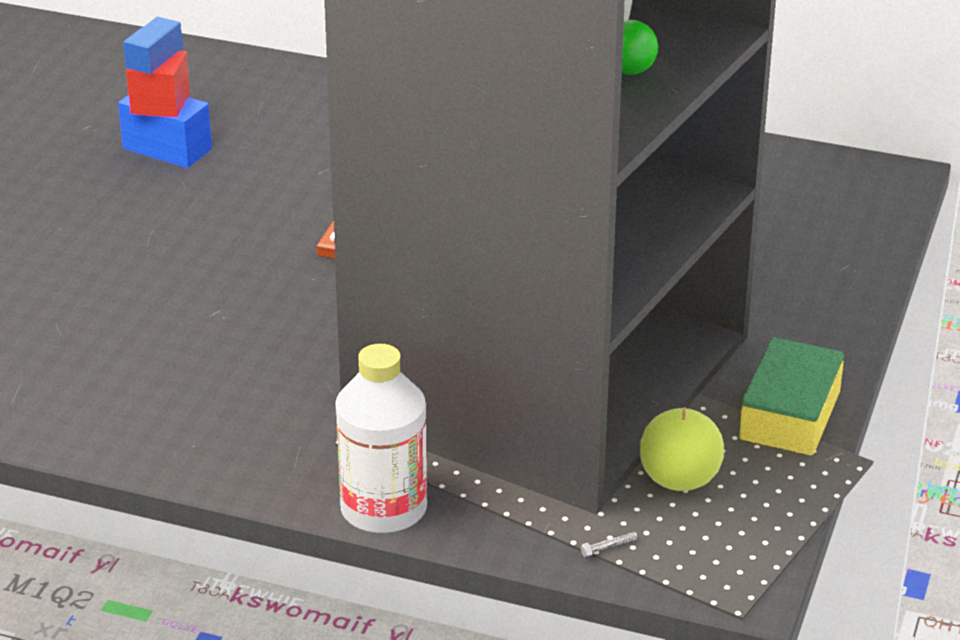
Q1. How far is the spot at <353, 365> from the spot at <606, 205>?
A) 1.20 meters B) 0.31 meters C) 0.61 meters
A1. B

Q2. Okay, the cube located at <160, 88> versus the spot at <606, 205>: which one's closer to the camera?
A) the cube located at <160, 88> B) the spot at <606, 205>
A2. B

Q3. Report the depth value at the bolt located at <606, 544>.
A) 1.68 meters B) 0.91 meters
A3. A

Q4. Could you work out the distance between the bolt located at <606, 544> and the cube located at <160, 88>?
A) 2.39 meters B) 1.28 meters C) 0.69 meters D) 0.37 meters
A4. C

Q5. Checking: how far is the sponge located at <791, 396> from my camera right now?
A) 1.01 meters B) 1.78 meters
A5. B

